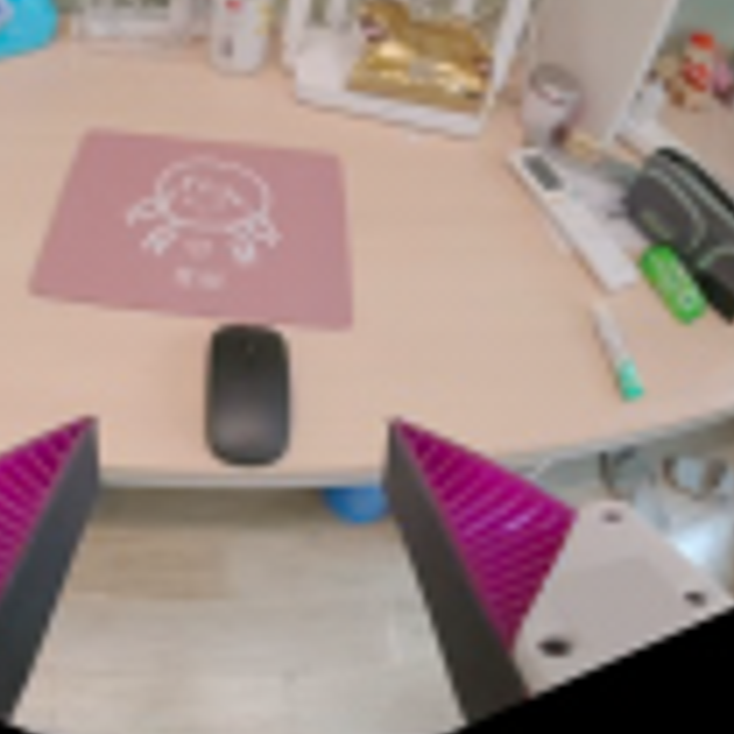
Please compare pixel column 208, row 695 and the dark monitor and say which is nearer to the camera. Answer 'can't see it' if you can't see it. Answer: can't see it
